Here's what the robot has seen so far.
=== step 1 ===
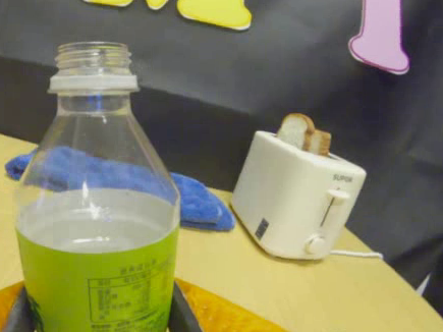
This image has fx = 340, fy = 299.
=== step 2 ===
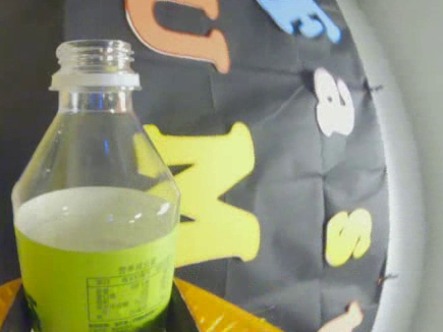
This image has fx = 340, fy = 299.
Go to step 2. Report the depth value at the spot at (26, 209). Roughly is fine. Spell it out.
ninety millimetres
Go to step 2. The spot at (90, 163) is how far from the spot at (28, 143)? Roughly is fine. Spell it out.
five hundred fifty-six millimetres
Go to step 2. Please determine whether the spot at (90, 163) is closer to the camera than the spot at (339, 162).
yes
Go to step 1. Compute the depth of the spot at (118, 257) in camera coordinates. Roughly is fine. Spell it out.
ninety-one millimetres
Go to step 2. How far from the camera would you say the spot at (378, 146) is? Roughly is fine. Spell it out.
one thousand two hundred seventy-two millimetres
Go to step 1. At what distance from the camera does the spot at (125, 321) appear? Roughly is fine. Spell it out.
ninety-nine millimetres
